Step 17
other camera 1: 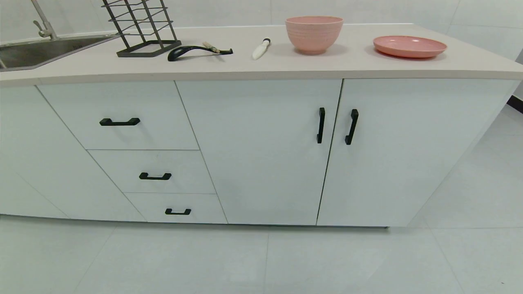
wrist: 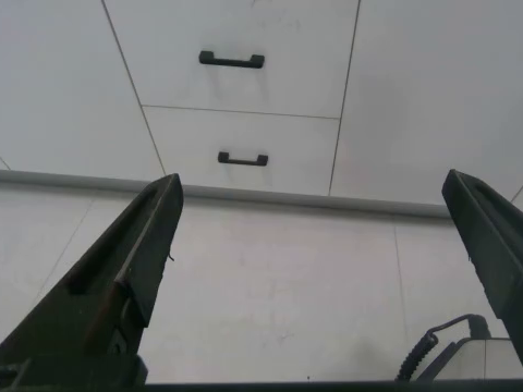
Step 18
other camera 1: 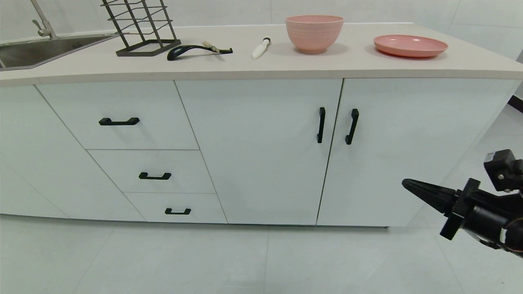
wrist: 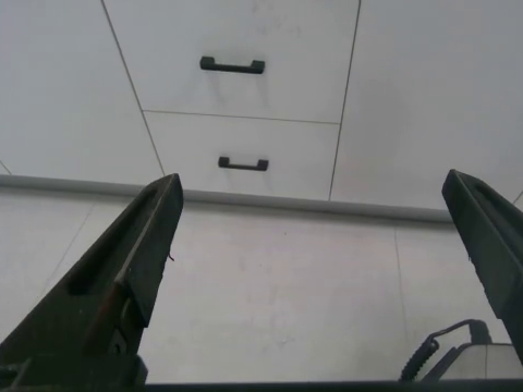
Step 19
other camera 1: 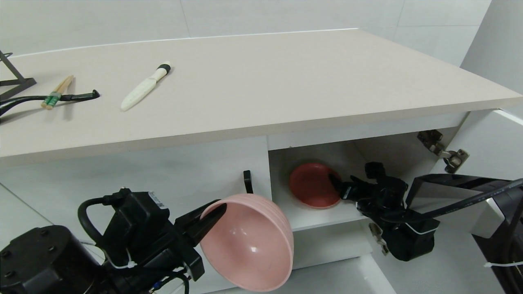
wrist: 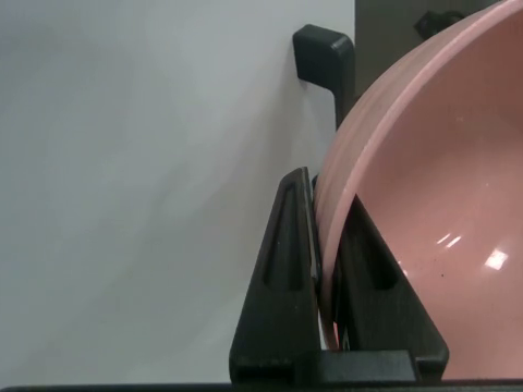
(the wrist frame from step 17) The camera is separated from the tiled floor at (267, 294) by 30.0 in.
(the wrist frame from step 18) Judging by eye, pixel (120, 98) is 25.7 in from the camera.
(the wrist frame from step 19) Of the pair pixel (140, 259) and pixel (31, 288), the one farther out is pixel (140, 259).
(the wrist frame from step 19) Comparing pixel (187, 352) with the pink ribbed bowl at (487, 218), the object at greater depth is pixel (187, 352).
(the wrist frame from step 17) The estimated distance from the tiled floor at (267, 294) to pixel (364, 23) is 21.6 in.
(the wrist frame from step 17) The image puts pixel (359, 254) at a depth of 32.0 in.
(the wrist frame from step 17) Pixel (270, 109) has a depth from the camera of 24.9 in.
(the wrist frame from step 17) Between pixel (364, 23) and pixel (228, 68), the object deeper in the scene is pixel (228, 68).
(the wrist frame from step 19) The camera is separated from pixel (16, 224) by 3.7 in.
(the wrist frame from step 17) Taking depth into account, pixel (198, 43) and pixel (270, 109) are 6.3 in apart.
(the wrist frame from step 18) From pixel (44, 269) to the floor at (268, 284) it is 19.6 in.
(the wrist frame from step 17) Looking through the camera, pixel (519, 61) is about 19.7 in away.
